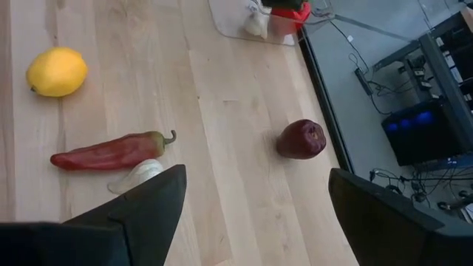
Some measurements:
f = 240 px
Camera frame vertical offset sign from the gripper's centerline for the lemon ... Up.
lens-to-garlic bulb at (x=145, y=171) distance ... 28.8 cm.
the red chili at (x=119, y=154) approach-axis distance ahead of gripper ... 16.5 cm.
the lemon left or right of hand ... Left.
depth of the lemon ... 27.0 cm.
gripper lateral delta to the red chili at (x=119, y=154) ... Left: 15.5 cm.
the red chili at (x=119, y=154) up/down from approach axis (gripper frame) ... Down: 6.9 cm.
